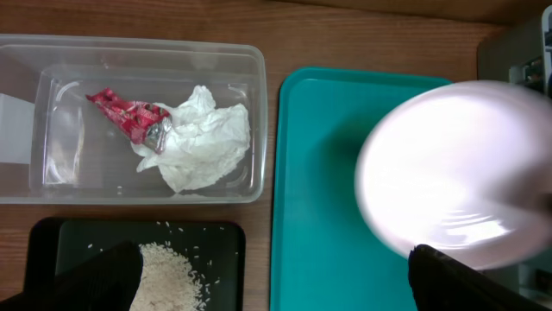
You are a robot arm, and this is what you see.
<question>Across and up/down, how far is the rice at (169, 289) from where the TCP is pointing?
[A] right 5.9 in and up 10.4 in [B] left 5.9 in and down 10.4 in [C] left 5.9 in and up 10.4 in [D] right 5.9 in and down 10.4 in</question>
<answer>B</answer>
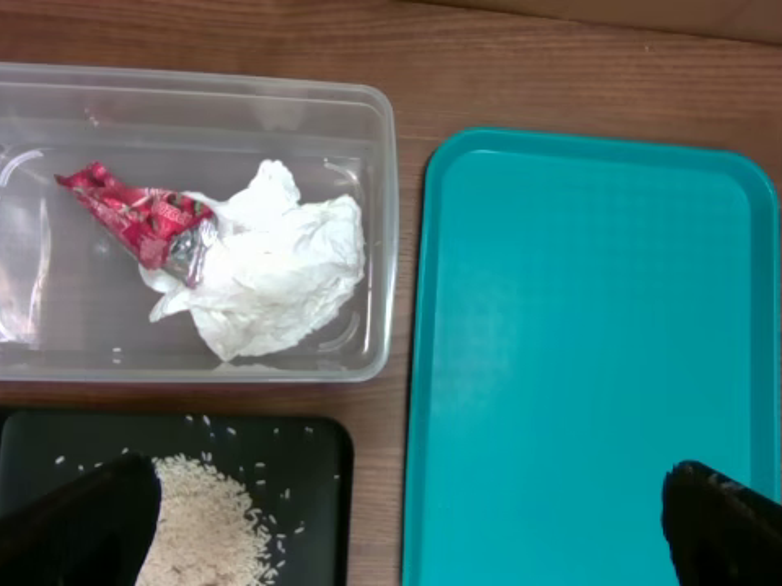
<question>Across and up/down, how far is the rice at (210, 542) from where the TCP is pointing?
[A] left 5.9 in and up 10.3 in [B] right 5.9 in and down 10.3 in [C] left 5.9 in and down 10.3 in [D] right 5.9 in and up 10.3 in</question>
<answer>C</answer>
